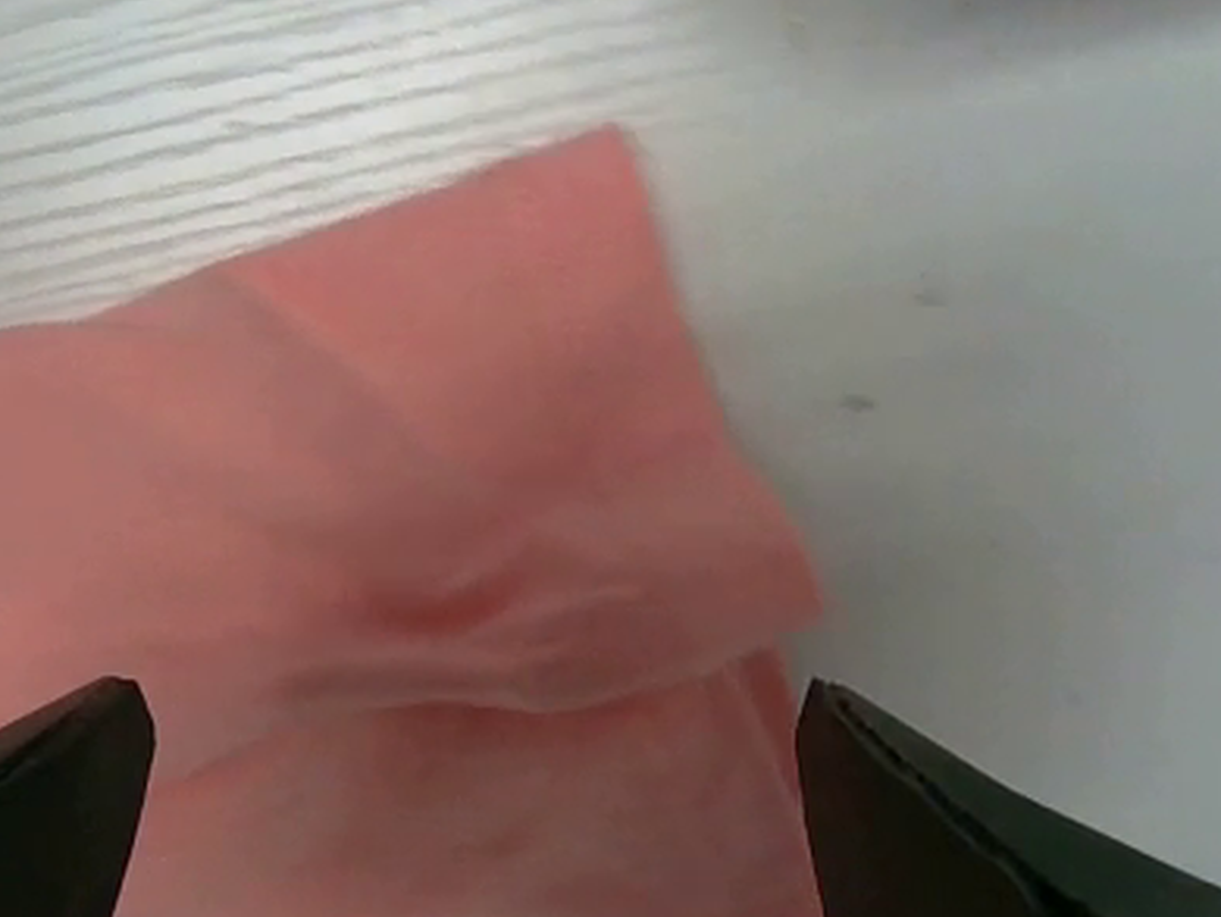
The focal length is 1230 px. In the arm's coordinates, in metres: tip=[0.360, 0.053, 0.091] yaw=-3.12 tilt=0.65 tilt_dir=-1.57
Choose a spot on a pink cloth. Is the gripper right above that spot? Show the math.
Pink cloth: pixel (392, 492)
Where the gripper would land: (484, 564)
Error right in the image ~ -0.017 m
Error up in the image ~ 0.013 m
Image right, in the arm's axes = (cos(yaw), sin(yaw)) = (cos(-3.12), sin(-3.12)) = (-1.000, -0.022)
Image up, in the arm's axes = (-sin(yaw), cos(yaw)) = (0.022, -1.000)
Move = error right * image right + error up * image up = -0.017 * (-1.000, -0.022) + 0.013 * (0.022, -1.000) = (0.017, -0.013) m
Target = tip + move = (0.360, 0.053) + (0.017, -0.013) = (0.377, 0.040) m
Length of the move = sqrt(0.017**2 + (-0.013)**2) = 0.021 m
Lined up (within 0.02 m)? 0.021 >= 0.02, so no
